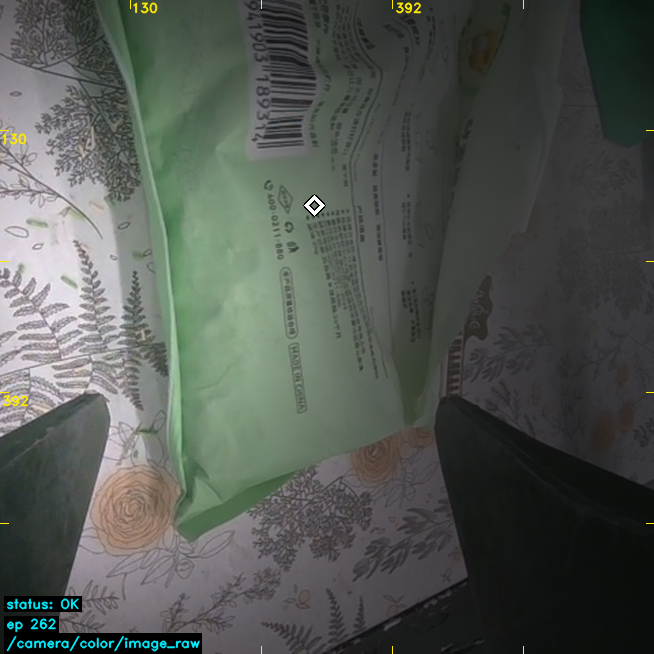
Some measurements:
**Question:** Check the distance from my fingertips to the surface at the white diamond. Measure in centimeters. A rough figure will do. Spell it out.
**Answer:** thirteen centimetres

